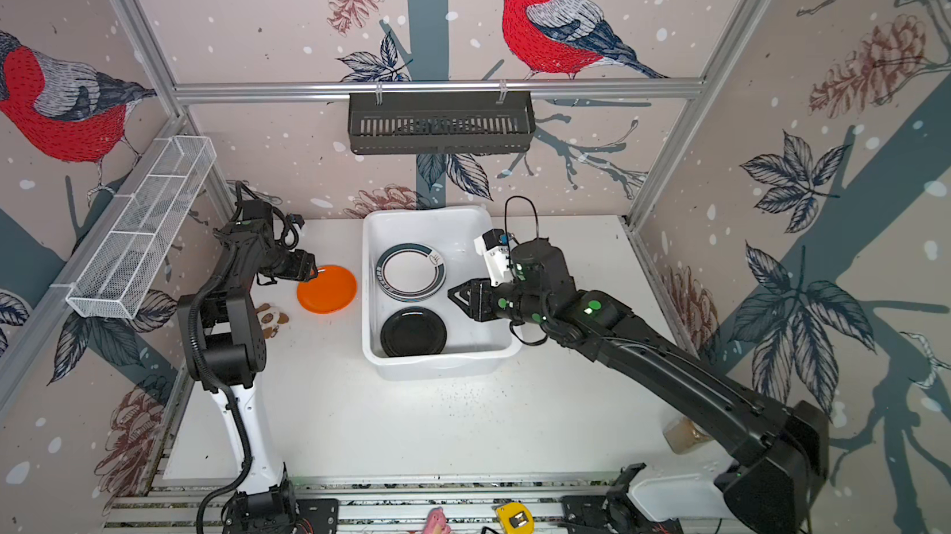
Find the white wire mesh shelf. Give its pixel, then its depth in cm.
(177, 164), 92.6 cm
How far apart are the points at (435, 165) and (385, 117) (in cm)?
23.1
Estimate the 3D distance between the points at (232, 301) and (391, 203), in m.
0.725
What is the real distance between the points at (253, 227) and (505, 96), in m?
0.604
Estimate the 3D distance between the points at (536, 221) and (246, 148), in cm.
84.4
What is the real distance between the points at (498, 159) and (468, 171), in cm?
8.9
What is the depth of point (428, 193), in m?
1.214
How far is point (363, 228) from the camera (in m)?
1.028
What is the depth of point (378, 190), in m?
1.202
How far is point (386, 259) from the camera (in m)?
1.098
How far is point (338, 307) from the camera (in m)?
1.012
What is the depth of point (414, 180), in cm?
117.3
